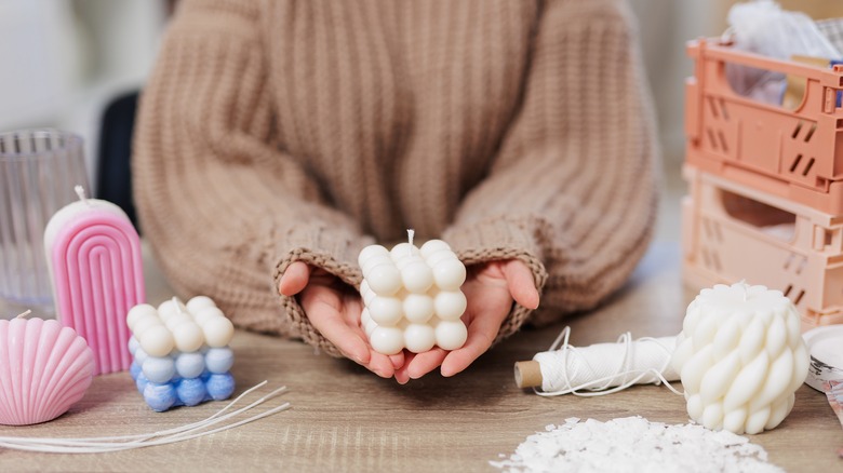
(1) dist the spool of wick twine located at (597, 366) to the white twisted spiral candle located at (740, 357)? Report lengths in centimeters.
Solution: 8.8 centimeters
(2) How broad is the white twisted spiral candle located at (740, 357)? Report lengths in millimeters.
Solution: Maybe 68 millimeters.
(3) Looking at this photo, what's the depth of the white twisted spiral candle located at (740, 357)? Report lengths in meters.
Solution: The depth is 0.730 meters.
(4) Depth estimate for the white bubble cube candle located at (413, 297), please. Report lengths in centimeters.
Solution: Roughly 74.0 centimeters from the viewpoint.
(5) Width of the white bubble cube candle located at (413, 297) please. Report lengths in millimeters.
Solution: My estimate is 56 millimeters.
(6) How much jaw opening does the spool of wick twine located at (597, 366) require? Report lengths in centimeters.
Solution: Approximately 2.7 centimeters.
